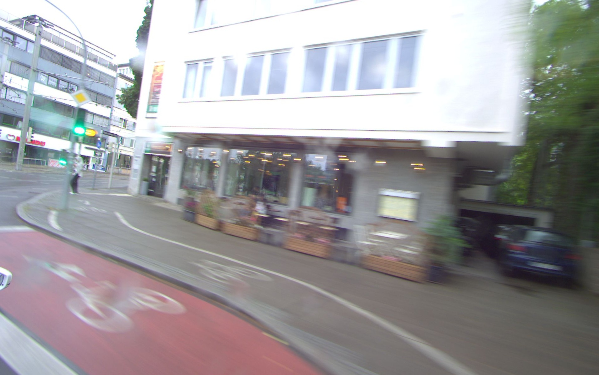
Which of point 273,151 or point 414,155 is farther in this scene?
point 273,151

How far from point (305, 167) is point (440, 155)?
15.9 feet

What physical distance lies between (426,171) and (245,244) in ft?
19.8

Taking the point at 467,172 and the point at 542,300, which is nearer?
the point at 542,300

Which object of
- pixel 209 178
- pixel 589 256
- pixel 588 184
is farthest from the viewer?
pixel 209 178

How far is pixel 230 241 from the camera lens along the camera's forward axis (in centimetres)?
853

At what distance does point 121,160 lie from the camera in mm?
56242

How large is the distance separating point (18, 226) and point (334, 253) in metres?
7.63

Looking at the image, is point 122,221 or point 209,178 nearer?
point 122,221

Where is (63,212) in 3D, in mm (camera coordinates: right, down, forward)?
(-7074, 481, 9171)

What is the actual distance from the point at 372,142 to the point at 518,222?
15.4 m

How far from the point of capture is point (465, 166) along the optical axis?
10817mm

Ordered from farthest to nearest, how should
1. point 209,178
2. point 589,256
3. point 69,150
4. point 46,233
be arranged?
point 69,150 > point 209,178 > point 589,256 > point 46,233

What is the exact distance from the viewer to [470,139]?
816 centimetres

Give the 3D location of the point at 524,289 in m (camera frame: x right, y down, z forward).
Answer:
(5.87, 2.34, 8.06)

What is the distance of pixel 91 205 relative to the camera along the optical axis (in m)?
11.6

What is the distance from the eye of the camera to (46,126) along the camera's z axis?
4498 centimetres

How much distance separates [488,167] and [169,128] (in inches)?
518

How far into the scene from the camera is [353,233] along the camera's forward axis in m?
10.8

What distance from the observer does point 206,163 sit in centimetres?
2135

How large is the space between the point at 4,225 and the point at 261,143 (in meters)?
8.36

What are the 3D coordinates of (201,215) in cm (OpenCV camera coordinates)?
(-338, 64, 1046)

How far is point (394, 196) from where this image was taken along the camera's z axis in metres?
10.1
